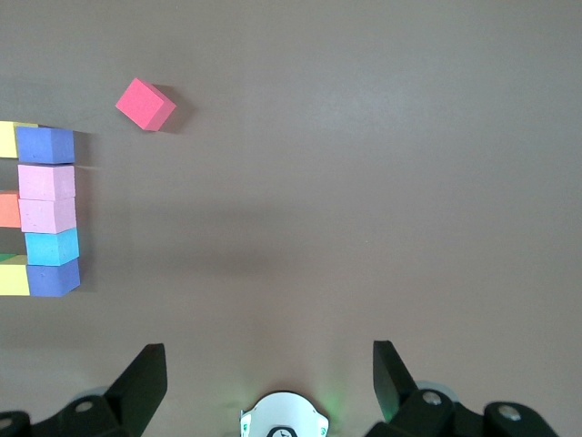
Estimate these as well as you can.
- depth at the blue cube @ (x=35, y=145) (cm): 59.2
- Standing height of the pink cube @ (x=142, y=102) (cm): 6.2
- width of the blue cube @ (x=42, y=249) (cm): 5.8
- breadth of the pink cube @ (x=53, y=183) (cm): 5.9
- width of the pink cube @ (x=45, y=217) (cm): 5.7
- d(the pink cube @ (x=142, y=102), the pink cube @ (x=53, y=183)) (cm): 21.6
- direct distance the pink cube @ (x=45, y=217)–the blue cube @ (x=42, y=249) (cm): 6.5
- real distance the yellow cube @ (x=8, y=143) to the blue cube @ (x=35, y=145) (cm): 4.3
